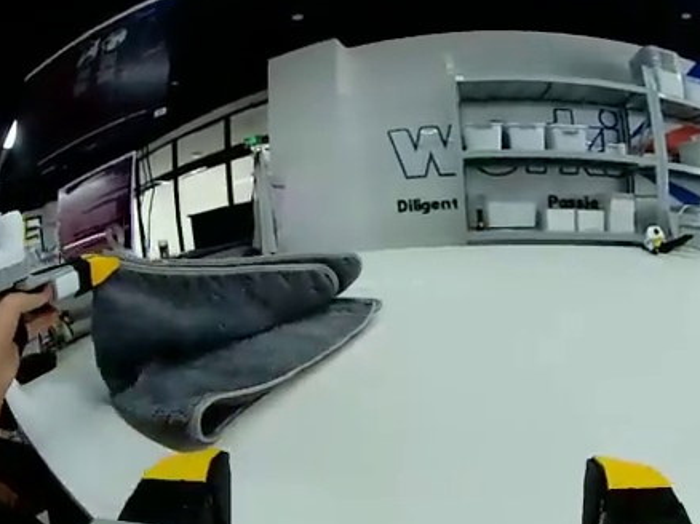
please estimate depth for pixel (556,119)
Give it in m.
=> 2.338 m.
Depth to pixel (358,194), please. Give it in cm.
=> 298.8 cm.
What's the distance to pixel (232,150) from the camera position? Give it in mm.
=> 3983 mm.
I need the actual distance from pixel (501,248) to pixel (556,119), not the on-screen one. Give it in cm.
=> 214.2 cm.
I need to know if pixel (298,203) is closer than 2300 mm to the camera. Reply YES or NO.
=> NO.
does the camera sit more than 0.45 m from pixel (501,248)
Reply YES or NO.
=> YES.
